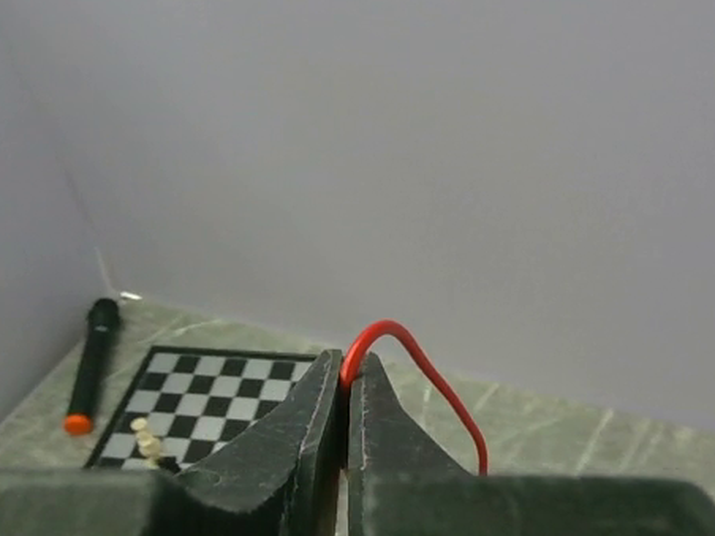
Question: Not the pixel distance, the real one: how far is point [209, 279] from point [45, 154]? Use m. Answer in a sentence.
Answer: The straight-line distance between point [209, 279] and point [45, 154] is 0.295m.

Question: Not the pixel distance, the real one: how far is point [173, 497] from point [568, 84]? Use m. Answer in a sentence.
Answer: The straight-line distance between point [173, 497] and point [568, 84] is 0.613m.

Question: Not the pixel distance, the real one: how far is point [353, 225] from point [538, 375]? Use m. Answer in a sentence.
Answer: The straight-line distance between point [353, 225] and point [538, 375] is 0.314m.

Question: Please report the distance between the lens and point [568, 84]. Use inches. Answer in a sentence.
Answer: The z-distance from the camera to point [568, 84] is 22.9in.

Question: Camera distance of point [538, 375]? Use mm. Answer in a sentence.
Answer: The distance between the lens and point [538, 375] is 812mm.

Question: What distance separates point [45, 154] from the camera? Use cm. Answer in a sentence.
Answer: In this image, the depth of point [45, 154] is roughly 91.4cm.

